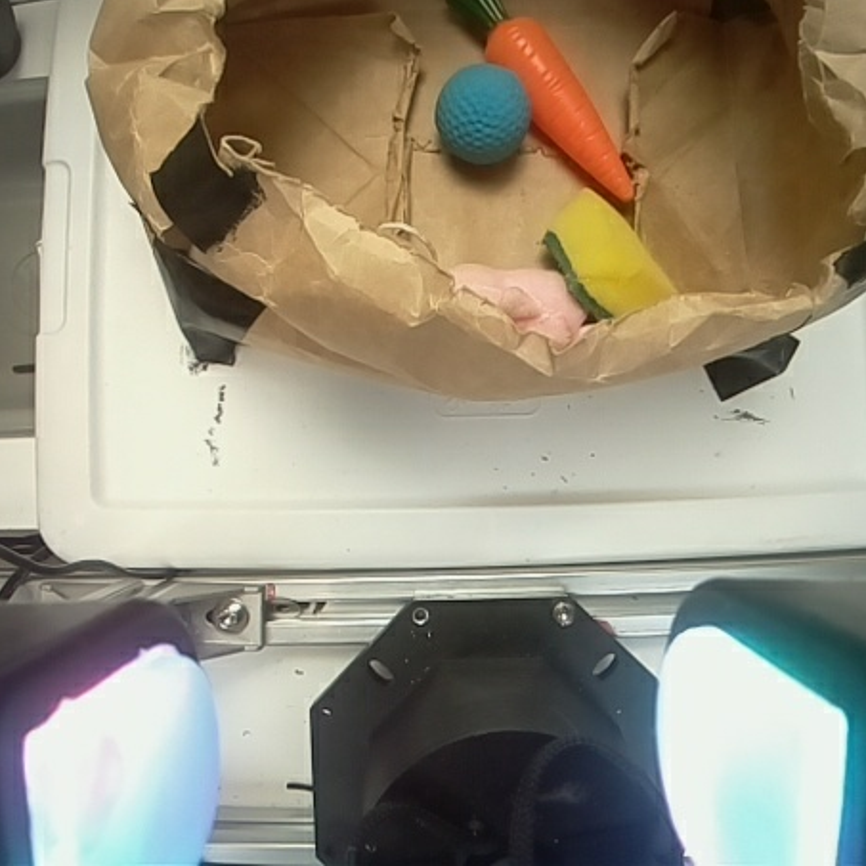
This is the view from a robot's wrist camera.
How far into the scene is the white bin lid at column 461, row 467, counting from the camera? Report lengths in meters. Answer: It's about 0.279 meters away.
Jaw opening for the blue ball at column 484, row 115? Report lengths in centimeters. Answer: Something like 4.0 centimeters.
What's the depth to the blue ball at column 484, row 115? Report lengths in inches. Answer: Roughly 10.1 inches from the viewpoint.
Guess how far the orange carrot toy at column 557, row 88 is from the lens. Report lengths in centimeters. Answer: Approximately 27.1 centimeters.
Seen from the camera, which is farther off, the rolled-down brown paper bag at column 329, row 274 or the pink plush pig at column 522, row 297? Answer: The more distant is the pink plush pig.
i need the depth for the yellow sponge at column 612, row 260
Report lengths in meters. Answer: Around 0.247 meters.
